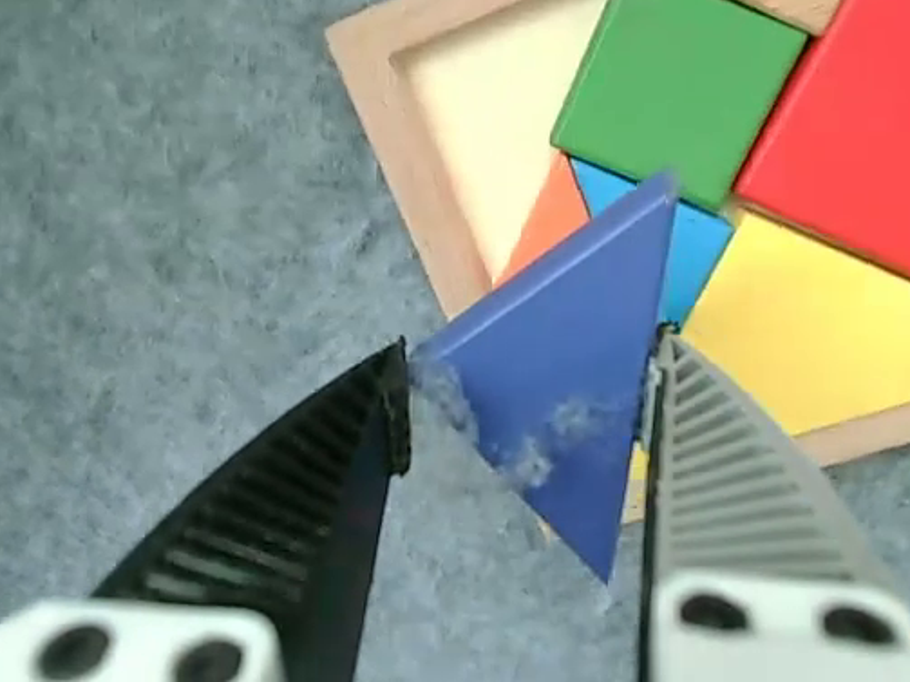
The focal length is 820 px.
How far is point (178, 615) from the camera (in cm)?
7.5
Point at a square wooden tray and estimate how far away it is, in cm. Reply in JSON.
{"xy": [364, 67], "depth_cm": 15.7}
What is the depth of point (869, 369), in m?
0.16
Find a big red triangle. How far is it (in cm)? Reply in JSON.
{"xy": [907, 123], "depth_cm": 14.8}
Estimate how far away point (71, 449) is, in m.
0.20
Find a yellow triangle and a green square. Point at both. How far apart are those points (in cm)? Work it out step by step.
Yellow triangle: pixel (843, 339), depth ≈ 16.1 cm
Green square: pixel (681, 82), depth ≈ 14.9 cm
Gap across the image ≈ 6.0 cm
Depth gap = 16.1 − 14.9 = 1.2 cm
Total distance = √(gap across the image² + depth gap²) = √(6.0² + 1.2²) = 6.1 cm
